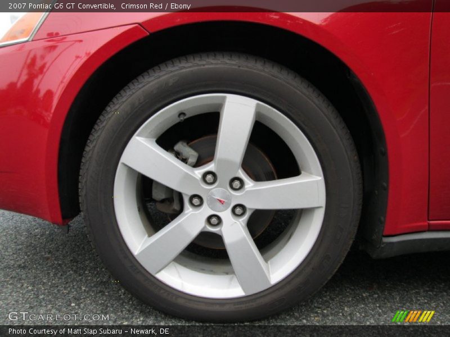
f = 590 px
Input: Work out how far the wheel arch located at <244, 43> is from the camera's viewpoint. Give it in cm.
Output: 141.7 centimetres
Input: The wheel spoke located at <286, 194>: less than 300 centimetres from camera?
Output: yes
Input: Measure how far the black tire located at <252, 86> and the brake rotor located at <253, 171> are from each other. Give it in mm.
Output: 275 millimetres
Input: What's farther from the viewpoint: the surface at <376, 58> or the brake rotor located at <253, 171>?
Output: the brake rotor located at <253, 171>
